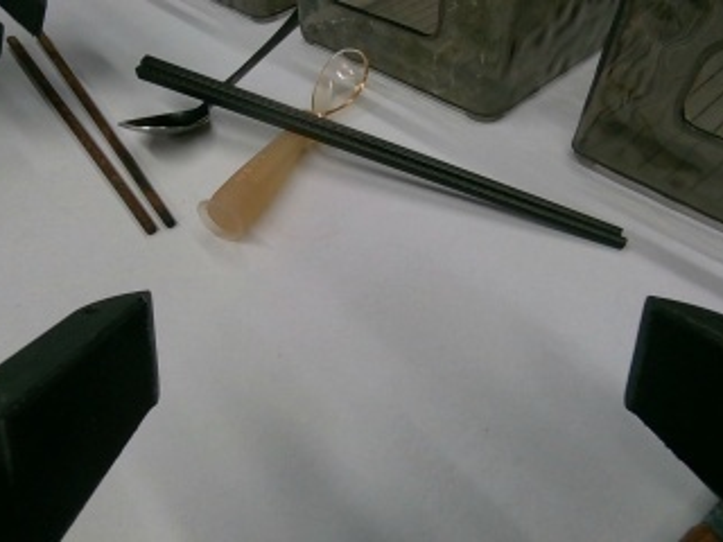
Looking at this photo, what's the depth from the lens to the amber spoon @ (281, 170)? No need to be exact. ~213 mm
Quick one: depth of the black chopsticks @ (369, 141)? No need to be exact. ~213 mm
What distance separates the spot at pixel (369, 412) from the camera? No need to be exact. ~149 mm
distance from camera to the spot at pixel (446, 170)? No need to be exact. ~205 mm
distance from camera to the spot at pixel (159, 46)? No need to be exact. ~319 mm
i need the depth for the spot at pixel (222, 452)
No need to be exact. ~143 mm
